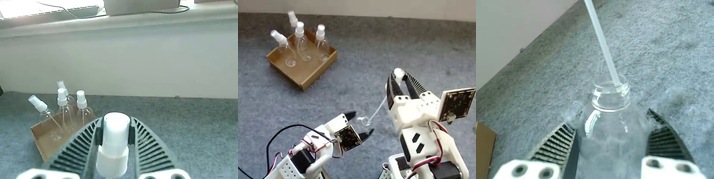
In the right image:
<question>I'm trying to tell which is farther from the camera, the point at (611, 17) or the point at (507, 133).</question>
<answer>The point at (611, 17)</answer>
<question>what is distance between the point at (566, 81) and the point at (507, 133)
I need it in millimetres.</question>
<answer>135 mm</answer>
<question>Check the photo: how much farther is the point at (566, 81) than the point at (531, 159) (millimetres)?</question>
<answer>235 mm</answer>
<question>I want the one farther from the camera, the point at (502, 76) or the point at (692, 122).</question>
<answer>The point at (502, 76)</answer>
